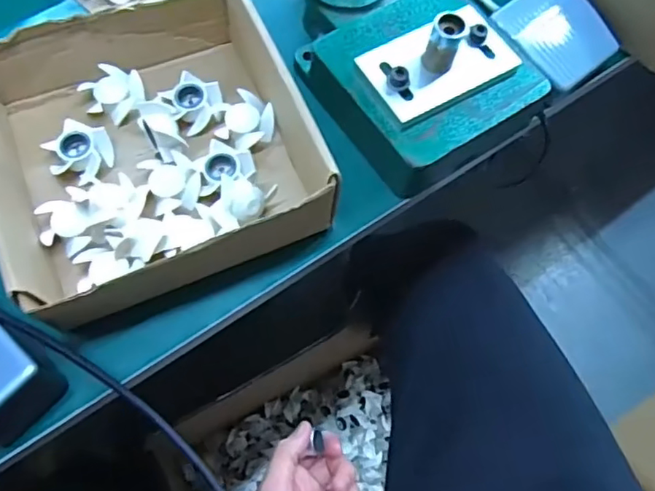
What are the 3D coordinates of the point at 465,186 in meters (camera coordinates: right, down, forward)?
(0.269, -0.115, 1.147)

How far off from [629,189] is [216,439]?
1.004 metres

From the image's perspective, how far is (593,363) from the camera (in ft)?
3.683

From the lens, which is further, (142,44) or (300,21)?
(300,21)

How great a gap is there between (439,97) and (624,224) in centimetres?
103.1

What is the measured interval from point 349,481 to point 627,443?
702mm

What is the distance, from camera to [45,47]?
39.3 cm

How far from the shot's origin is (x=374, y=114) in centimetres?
39.2

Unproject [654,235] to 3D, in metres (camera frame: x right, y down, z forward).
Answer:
(0.685, -0.020, 1.248)

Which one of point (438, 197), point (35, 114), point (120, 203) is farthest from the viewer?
point (438, 197)

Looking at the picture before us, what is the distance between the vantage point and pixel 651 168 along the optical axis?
4.261 ft

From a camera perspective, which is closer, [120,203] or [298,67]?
[120,203]

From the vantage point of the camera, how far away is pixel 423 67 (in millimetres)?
398

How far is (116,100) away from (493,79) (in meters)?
0.267

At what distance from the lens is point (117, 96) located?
0.413 meters

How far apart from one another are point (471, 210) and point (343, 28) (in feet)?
2.578

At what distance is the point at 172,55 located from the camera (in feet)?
1.445

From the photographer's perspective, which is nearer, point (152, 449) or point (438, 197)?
point (152, 449)

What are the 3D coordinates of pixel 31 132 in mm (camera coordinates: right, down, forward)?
(-217, -82, 412)

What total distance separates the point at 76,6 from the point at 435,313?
40.8 cm

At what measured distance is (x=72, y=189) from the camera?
1.241 ft

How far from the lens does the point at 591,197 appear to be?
4.107ft

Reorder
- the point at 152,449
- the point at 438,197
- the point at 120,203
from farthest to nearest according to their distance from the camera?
1. the point at 438,197
2. the point at 152,449
3. the point at 120,203
